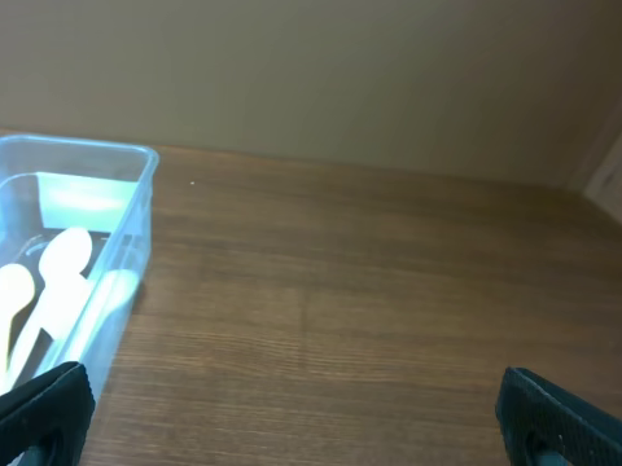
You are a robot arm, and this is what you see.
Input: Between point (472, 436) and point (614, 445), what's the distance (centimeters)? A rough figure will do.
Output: Roughly 26cm.
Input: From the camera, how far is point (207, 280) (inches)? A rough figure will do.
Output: 15in.
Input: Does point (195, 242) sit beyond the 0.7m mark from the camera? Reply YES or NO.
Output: NO
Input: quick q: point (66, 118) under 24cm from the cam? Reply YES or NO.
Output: NO
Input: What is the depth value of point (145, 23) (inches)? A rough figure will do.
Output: Approximately 20in.
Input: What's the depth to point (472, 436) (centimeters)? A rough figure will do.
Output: Looks like 29cm.
